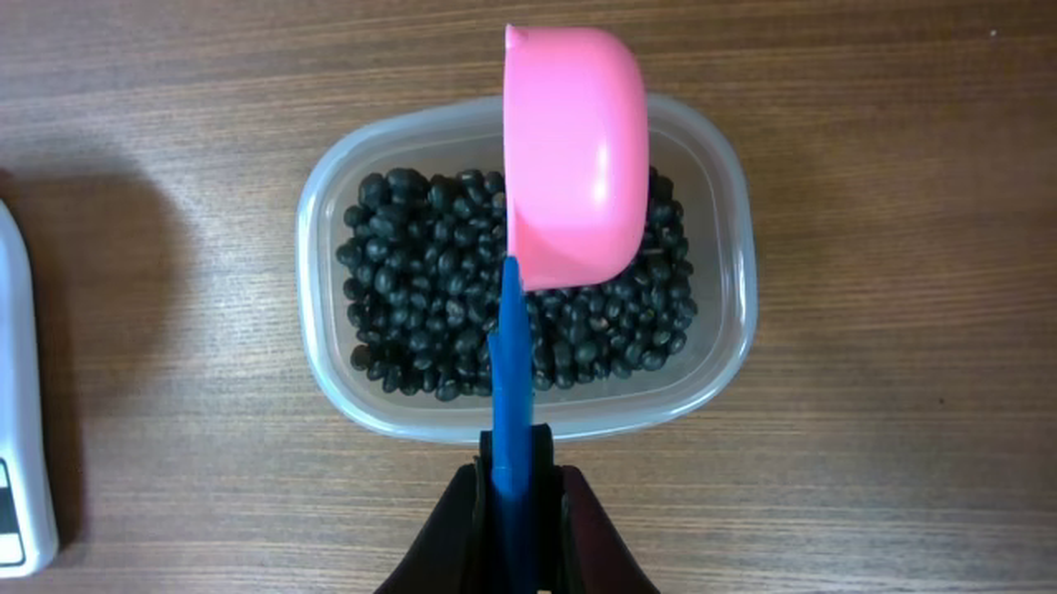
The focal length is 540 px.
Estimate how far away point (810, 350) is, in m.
0.250
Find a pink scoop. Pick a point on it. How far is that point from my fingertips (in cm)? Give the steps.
Where the fingertips would meet: pixel (521, 492), depth: about 9.5 cm
Pink scoop: pixel (573, 91), depth: about 12.7 cm
Ahead = object depth - fingertip depth = 12.7 - 9.5 = 3.2 cm
Right of the fingertips: about 1.2 cm
Down from the fingertips: about -8.4 cm
Straight-line distance = sqrt(ahead^2 + right^2 + down^2) = sqrt(3.2^2 + 1.2^2 + (-8.4)^2) = 9.1 cm
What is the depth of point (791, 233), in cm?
25.1
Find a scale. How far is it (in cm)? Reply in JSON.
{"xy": [27, 517], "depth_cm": 25.7}
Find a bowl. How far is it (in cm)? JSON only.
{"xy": [441, 139], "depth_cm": 19.7}
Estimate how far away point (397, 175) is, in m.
0.200
